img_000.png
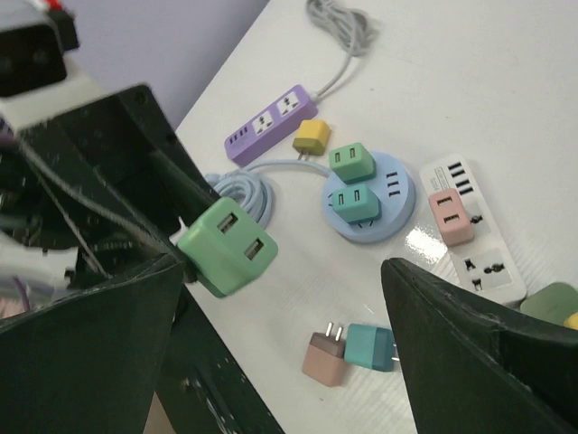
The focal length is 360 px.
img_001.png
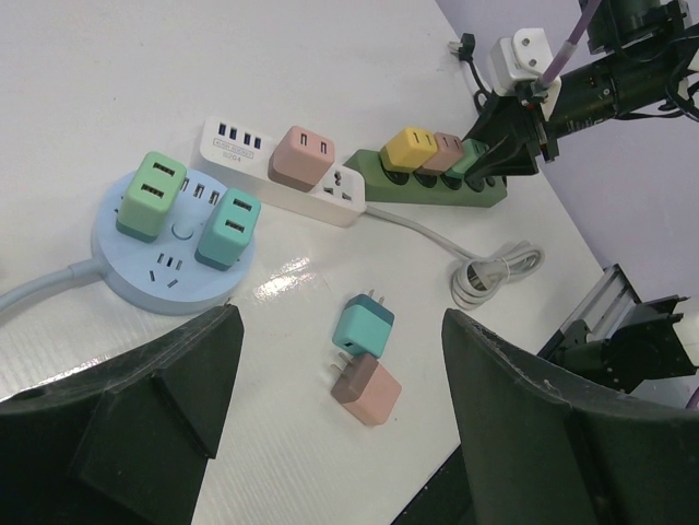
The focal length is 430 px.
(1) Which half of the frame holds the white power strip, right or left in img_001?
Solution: Left
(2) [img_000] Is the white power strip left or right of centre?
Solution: Right
